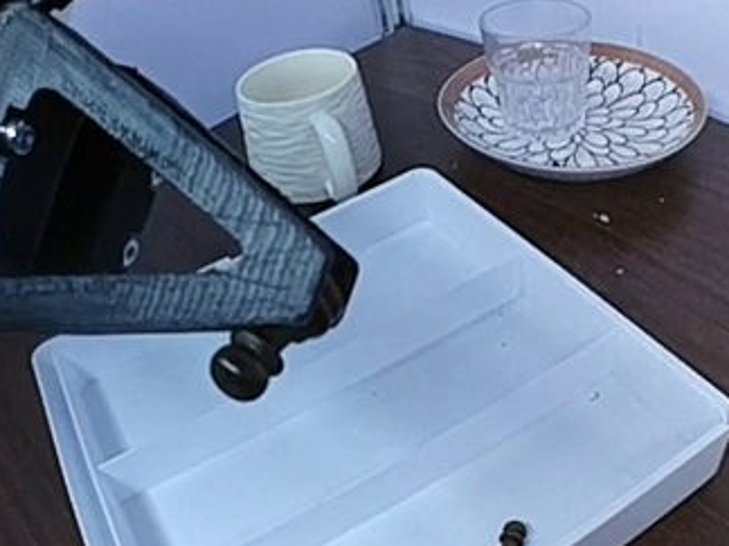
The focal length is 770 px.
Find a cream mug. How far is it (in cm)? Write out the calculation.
Pixel: (311, 138)
Opposite edges: (246, 143), (371, 112)
Span in pixels = sqrt((371 - 246)^2 + (143 - 112)^2) = 129 px
Physical span: about 9.2 cm
Distance = focal length * physical span / span in pixels = 770 * 9.2 / 129 = 54.9 cm
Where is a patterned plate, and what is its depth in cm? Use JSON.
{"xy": [646, 113], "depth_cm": 54.8}
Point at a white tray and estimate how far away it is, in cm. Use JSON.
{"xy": [291, 542], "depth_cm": 33.6}
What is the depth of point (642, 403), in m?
0.366
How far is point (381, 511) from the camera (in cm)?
35.3
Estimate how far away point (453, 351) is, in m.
0.421
